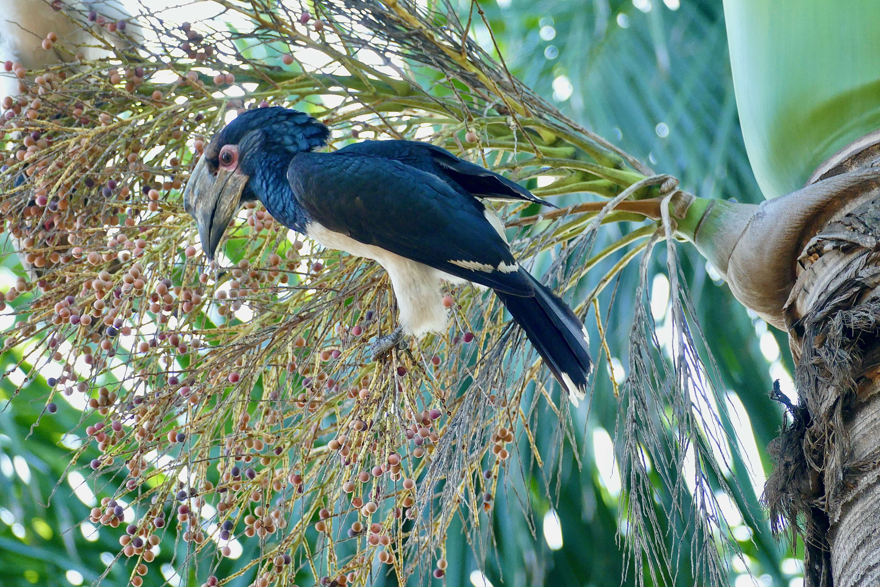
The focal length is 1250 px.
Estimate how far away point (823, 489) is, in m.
1.16
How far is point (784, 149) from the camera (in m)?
1.37
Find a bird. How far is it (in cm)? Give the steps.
Pixel: (387, 223)
Opposite edges: (211, 138), (584, 328)
Apparent size = √((584 − 211)² + (328 − 138)²) = 419 px
Physical size ≈ 45.0 cm
Distance = focal length × physical size ÷ apparent size = 1250 × 45.0 ÷ 419 = 134.2 cm
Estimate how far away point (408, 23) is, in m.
1.30
